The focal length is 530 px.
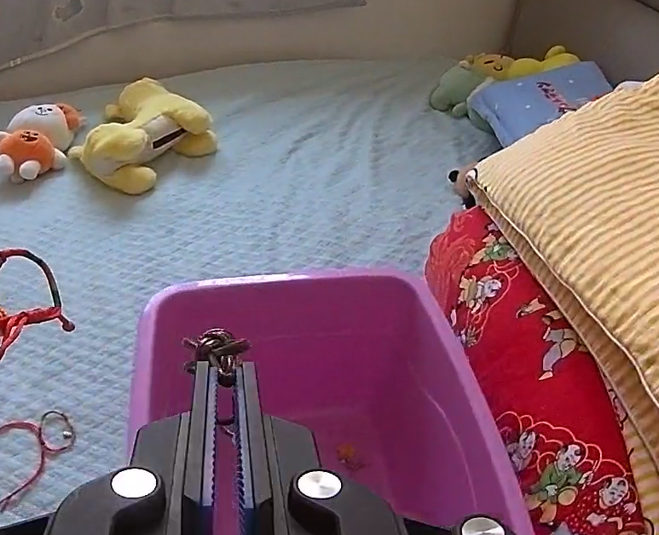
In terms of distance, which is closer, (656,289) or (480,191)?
(656,289)

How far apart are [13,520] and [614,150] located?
68.9cm

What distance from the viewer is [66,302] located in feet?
2.104

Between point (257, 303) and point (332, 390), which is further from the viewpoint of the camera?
point (332, 390)

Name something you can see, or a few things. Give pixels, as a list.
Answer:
- thin red string bracelet (49, 446)

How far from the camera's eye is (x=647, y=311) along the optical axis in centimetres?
30.1

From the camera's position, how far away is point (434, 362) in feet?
1.423

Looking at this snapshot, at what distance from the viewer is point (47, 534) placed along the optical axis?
61mm

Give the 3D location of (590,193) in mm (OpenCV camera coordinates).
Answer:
(229, -61, 412)

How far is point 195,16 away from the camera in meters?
1.154

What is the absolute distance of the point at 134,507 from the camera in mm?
70

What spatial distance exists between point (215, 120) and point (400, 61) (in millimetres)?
583

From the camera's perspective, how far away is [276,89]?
116.1cm

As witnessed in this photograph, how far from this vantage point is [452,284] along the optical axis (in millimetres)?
557

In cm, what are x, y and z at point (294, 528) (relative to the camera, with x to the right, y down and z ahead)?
(-0.4, 4.1, 7.6)

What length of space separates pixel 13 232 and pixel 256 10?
0.812 metres

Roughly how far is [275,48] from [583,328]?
3.680 feet

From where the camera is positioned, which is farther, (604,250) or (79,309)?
(79,309)
